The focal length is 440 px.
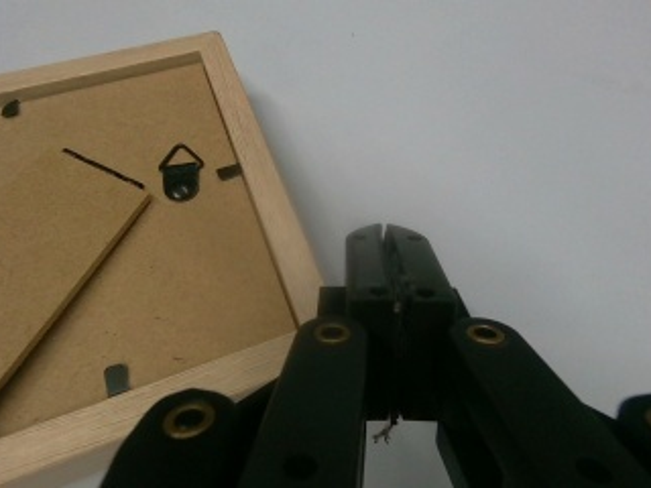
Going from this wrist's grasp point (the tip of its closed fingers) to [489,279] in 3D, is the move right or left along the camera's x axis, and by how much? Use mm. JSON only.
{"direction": "right", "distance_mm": 41}

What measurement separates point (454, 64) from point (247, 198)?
0.411 feet

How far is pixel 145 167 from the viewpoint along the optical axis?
129 millimetres

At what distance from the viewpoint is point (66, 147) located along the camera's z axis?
131 millimetres

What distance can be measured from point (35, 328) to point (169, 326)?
31 mm

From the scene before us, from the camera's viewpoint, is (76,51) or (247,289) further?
(76,51)

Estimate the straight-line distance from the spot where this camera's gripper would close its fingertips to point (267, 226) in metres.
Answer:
0.030

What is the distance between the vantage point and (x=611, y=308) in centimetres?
13.8

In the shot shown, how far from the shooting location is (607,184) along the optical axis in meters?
0.163

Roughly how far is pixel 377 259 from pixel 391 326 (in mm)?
16

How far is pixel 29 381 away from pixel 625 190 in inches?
7.71

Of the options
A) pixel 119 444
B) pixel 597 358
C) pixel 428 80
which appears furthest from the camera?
pixel 428 80

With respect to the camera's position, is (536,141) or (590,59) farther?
(590,59)

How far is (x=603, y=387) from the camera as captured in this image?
0.126 m

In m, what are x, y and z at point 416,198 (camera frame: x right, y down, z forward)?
(0.033, -0.016, 0.158)

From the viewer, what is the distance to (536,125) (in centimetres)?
17.7

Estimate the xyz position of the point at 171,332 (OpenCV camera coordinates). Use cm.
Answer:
(-3.6, 2.1, 10.4)

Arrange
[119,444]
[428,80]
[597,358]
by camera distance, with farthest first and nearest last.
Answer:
[428,80]
[597,358]
[119,444]

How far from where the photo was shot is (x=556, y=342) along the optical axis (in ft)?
0.435

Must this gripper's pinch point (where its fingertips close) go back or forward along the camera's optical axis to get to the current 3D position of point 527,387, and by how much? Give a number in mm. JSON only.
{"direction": "back", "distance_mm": 54}

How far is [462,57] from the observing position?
7.75 inches

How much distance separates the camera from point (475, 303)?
0.138 metres

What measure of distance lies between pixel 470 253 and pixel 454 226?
1.1 cm

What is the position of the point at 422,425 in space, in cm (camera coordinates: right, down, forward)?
(2.6, 4.9, 11.8)

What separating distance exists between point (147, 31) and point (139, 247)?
132 mm

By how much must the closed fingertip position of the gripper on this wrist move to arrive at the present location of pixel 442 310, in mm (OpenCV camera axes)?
(7, 5, -39)

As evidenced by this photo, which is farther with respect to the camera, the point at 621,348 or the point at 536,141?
the point at 536,141
